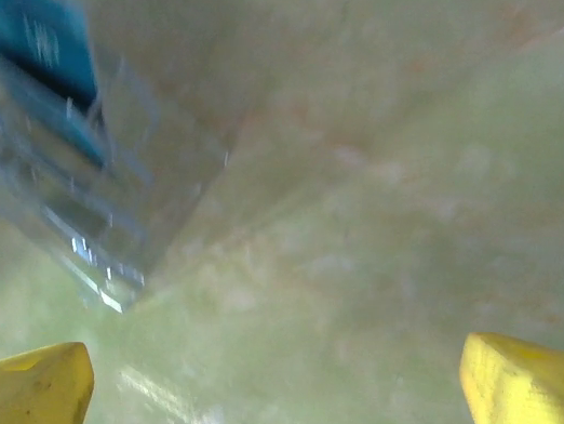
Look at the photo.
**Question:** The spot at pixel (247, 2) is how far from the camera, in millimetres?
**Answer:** 246 millimetres

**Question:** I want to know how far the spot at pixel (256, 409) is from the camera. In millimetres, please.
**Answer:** 198 millimetres

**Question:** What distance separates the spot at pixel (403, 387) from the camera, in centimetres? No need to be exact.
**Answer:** 19 centimetres

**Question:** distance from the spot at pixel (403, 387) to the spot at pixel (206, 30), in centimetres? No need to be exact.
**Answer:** 22 centimetres

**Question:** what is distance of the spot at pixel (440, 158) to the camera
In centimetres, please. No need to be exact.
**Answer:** 20 centimetres

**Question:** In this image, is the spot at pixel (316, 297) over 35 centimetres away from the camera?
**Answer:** nope

